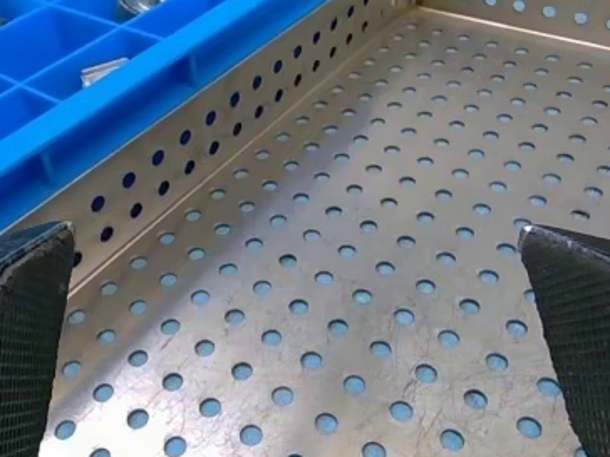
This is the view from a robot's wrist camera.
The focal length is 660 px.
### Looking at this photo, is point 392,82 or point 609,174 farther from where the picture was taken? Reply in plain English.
Depth comparison of point 392,82 and point 609,174: the farther is point 392,82.

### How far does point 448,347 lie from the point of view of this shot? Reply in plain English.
The camera sees point 448,347 at a depth of 20.2 cm.

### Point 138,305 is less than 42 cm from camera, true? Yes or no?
yes

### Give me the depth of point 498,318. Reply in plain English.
The z-distance from the camera to point 498,318 is 20.9 cm.

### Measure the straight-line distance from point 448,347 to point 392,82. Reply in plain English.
Taking depth into account, point 448,347 and point 392,82 are 14.9 cm apart.

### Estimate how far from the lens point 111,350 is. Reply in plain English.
The distance from the camera to point 111,350 is 20.0 cm.

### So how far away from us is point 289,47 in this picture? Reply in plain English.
The depth of point 289,47 is 27.1 cm.

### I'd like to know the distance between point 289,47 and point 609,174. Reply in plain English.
Measured point to point, point 289,47 and point 609,174 are 13.1 cm apart.

